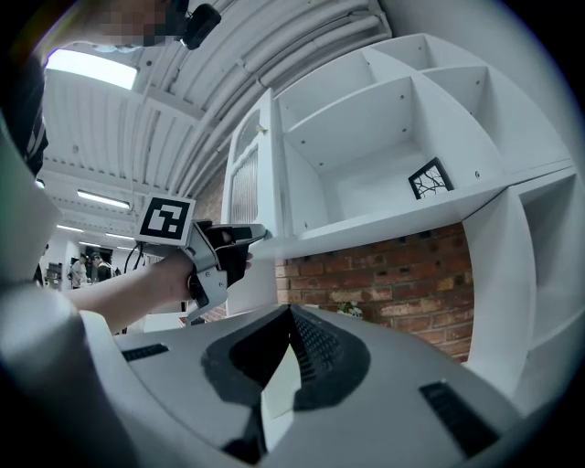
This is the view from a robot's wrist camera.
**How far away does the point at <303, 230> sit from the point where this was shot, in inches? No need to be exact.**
12 in

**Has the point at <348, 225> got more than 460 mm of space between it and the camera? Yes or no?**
no

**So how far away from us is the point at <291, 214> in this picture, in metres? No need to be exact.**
0.29 m

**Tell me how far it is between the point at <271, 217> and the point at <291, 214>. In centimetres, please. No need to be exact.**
5 cm

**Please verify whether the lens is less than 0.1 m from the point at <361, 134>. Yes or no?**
no

